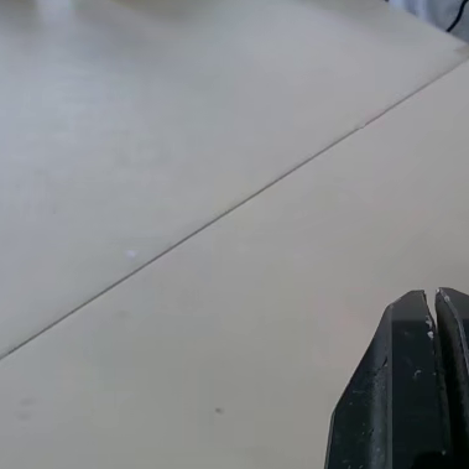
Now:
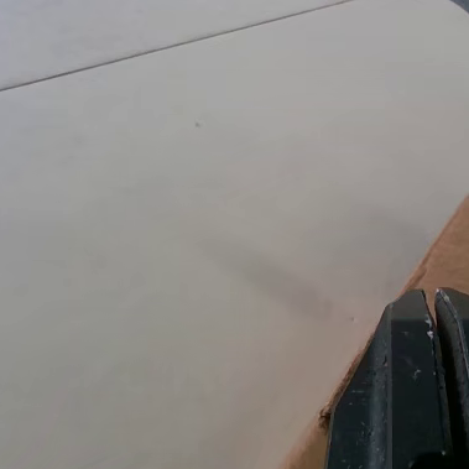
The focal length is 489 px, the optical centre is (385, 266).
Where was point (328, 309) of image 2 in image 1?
hidden
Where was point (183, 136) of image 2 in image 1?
[341, 233]
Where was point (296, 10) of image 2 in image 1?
[393, 104]
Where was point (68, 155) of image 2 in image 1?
[274, 258]
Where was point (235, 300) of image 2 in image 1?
hidden
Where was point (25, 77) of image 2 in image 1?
[234, 201]
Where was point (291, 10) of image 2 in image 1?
[390, 105]
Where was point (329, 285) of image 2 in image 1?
hidden
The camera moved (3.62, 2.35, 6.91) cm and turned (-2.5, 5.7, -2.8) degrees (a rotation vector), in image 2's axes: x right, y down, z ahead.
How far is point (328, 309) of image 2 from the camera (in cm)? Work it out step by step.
In image 1: hidden, so can't triangulate
Depth ≈ 18.2 cm
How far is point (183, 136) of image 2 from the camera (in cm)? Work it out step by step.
In image 1: (341, 233)
Lens distortion: small
With the camera's turn undone = (341, 233) rotated by (2.5, -5.7, 2.8) degrees = (293, 208)
Shift in x = 293 − 183 = 110 px
Pixels from centre = 293 − 385 = -92 px
Depth = (focal length × move right − pixels from centre × move ahead) ÷ shift = (489 × 3.62 − (-92) × 6.91) ÷ 110 = (1770.18 − (-635.72)) ÷ 110 = 2405.9 ÷ 110 = 21.9 cm
